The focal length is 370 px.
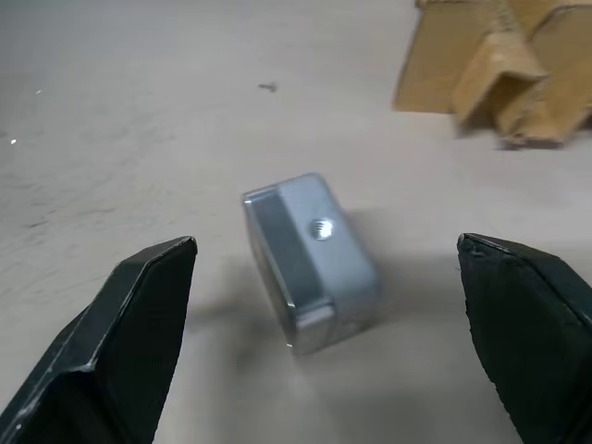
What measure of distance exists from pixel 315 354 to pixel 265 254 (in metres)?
0.038

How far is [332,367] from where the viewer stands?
0.361ft

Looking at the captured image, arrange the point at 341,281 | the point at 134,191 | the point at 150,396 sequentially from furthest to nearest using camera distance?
the point at 134,191 > the point at 341,281 > the point at 150,396

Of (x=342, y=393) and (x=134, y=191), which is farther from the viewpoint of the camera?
(x=134, y=191)

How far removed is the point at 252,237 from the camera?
0.113 meters

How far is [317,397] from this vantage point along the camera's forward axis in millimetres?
106

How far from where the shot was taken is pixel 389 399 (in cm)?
10.1

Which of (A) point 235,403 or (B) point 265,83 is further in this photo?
(B) point 265,83

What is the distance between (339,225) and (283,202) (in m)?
0.017

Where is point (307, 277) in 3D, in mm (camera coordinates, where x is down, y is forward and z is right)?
(15, 93, 4)

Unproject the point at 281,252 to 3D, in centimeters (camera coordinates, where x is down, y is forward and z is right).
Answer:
(0.8, 9.7, -0.2)

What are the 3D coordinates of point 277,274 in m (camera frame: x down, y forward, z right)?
(0.014, 0.093, -0.004)

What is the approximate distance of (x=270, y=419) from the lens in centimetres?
10.3

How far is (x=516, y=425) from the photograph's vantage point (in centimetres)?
7.1

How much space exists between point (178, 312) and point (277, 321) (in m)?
0.040

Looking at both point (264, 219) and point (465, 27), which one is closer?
point (264, 219)

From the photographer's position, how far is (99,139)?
0.167 meters

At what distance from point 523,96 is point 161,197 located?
0.147 metres

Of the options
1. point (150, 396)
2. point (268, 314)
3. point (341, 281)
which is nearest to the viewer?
point (150, 396)

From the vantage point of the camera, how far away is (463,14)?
0.137m

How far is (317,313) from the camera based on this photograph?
9.0 cm

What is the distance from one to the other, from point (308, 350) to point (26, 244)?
11.3cm

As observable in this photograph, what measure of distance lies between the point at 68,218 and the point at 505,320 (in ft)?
0.493
